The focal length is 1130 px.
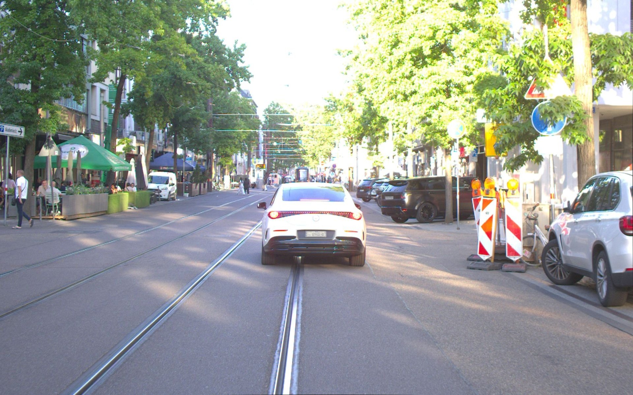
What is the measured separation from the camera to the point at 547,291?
16.4 meters

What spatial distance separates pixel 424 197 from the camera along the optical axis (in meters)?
41.6

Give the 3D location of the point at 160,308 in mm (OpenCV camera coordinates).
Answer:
(-1782, 1332, 13104)

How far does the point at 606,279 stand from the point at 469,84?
91.9 ft

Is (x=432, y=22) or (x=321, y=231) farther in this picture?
(x=432, y=22)

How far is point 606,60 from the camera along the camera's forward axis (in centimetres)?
2102

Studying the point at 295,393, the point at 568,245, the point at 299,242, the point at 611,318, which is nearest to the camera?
the point at 295,393

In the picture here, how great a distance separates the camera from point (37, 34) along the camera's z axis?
3946 cm

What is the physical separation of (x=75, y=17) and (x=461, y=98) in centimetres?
1411

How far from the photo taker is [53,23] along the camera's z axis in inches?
1561

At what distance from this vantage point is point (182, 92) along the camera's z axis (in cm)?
6829

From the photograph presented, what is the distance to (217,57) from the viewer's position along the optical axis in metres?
68.5

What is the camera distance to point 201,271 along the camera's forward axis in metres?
18.4

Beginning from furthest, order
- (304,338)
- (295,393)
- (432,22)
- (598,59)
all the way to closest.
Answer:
(432,22)
(598,59)
(304,338)
(295,393)

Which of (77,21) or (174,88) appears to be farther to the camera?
(174,88)

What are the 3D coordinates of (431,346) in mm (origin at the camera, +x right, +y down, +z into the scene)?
(1080, 1410, 10446)

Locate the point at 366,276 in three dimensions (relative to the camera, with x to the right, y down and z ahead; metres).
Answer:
(0.83, 1.33, 18.11)

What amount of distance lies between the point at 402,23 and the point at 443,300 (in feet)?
93.2

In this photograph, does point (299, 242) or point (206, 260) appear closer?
point (299, 242)

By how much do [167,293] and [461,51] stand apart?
93.2 feet

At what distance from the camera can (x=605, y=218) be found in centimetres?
1491

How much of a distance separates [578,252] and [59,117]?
34.9 m

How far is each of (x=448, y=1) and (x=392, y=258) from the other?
67.3 ft
